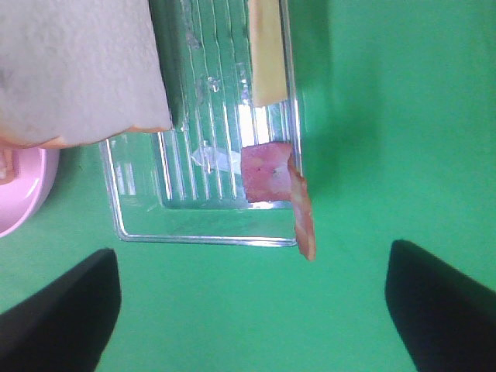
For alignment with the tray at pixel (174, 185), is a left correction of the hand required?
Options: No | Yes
Yes
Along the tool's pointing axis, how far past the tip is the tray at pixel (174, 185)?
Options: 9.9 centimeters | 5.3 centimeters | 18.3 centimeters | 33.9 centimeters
18.3 centimeters
